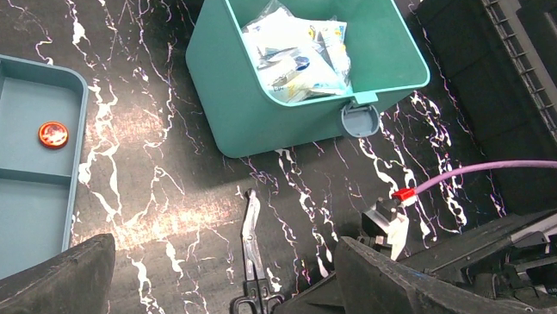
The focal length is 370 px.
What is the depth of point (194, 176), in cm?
39.7
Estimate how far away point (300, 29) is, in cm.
39.4
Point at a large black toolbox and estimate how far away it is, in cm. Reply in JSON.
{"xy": [516, 38], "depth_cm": 51.0}
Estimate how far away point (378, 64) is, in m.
0.445
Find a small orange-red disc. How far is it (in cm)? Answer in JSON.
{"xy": [52, 131], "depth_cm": 34.9}
